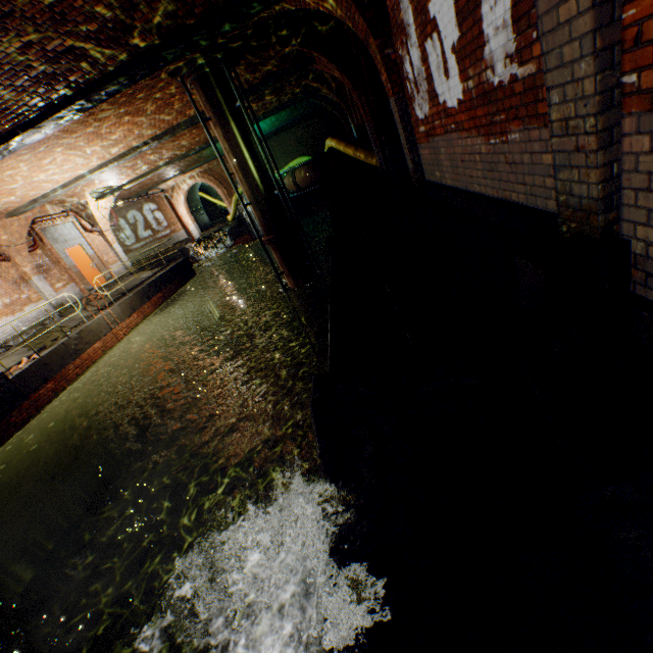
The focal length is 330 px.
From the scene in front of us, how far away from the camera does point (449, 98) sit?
400 centimetres

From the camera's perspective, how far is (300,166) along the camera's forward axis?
14758 millimetres

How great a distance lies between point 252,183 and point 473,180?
6349 mm

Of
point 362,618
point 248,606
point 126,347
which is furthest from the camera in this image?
point 126,347

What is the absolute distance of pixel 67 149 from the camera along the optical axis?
9.28m

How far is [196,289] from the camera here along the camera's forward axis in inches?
795

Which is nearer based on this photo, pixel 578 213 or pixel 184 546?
pixel 578 213

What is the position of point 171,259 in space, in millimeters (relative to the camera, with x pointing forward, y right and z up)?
(25266, -11962, 5172)

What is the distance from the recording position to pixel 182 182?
973 inches

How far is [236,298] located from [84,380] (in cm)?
1529

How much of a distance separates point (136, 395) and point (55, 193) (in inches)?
307

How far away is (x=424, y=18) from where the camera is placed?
3.91 m

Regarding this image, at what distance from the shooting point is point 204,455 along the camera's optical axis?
11.5 meters

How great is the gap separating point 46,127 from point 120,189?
1107 cm

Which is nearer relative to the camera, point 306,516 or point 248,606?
point 248,606

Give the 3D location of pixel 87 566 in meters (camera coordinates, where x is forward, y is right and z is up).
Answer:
(8.65, -6.34, -6.36)

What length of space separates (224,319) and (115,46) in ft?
56.6

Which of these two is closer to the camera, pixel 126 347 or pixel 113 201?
pixel 126 347

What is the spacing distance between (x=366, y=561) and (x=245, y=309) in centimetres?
2231

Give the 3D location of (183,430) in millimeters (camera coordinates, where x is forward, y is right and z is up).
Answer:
(12938, -5680, -4104)

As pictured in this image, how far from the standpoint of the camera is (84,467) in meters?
10.3

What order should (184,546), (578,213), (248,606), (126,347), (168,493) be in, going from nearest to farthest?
1. (578,213)
2. (248,606)
3. (184,546)
4. (168,493)
5. (126,347)

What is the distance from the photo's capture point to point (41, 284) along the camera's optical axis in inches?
516
